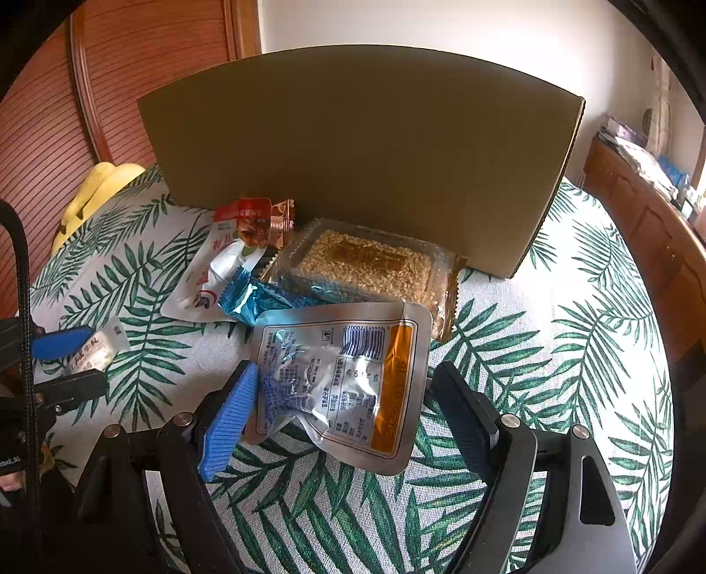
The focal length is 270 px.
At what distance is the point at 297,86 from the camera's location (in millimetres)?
106

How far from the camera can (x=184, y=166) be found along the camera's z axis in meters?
0.179

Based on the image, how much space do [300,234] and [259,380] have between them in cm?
8.7

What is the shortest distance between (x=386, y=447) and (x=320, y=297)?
0.078m

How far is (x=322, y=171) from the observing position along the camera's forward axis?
0.479 feet

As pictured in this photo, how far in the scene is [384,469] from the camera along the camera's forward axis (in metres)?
0.081

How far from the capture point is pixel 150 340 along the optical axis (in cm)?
13.3

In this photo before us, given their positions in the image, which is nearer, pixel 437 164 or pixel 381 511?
pixel 381 511

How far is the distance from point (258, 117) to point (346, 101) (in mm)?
55

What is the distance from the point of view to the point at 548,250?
176 millimetres

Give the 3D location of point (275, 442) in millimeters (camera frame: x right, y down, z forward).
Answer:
(-30, 65, 102)

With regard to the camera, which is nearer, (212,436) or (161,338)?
(212,436)

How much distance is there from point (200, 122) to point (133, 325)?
5.66 inches

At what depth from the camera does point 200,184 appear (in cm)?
19.1

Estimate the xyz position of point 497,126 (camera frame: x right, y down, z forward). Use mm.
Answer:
(67, -74, 90)

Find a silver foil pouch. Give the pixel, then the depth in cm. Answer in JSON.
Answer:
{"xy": [342, 380], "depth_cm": 9.6}

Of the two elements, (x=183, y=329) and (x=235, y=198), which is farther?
(x=235, y=198)

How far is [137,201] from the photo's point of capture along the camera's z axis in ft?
0.822
